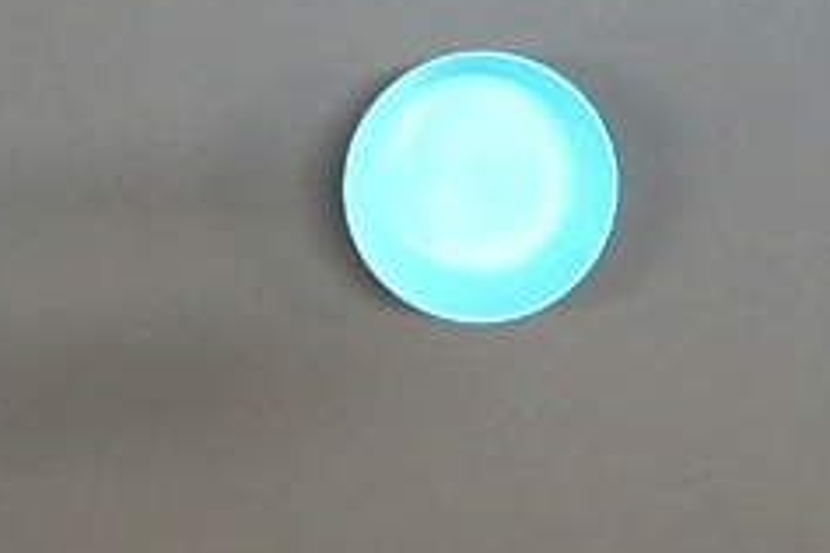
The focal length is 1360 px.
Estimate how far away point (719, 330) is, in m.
0.643
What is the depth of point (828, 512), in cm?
65.0
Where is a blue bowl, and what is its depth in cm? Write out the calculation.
Position in the image: (481, 194)
Edges: (341, 189), (618, 189)
Size in pixels = 618 - 341 = 277 px
True size ≈ 12.4 cm
Depth = focal length * true size / size in pixels = 1360 * 12.4 / 277 = 60.9 cm
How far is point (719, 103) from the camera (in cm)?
63.2
